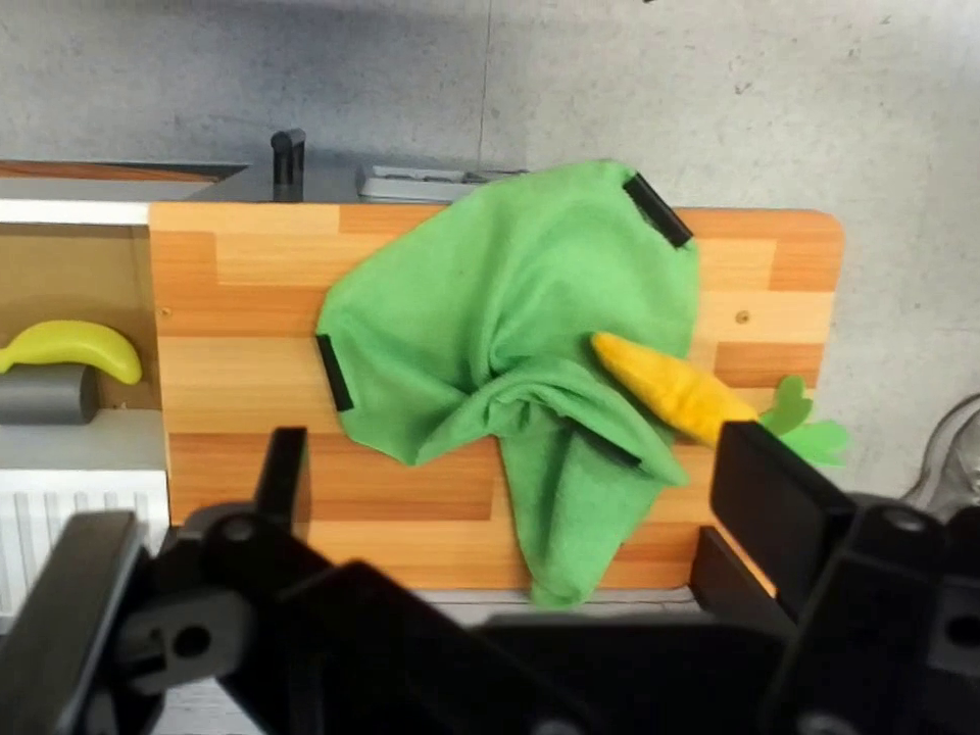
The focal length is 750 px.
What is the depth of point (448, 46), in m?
0.863
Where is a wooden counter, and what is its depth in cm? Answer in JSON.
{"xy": [246, 306], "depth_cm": 42.9}
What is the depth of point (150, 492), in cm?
46.7
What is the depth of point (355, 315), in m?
0.400
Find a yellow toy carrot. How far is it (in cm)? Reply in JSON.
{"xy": [669, 387], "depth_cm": 38.3}
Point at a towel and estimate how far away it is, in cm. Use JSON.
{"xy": [430, 317], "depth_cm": 39.6}
